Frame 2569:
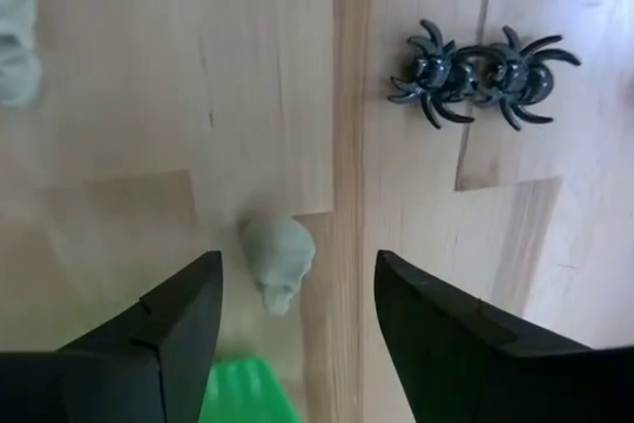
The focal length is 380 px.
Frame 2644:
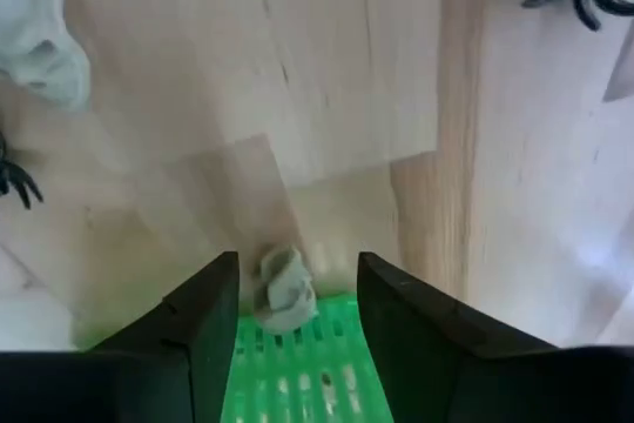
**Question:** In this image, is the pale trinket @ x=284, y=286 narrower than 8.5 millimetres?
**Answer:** No.

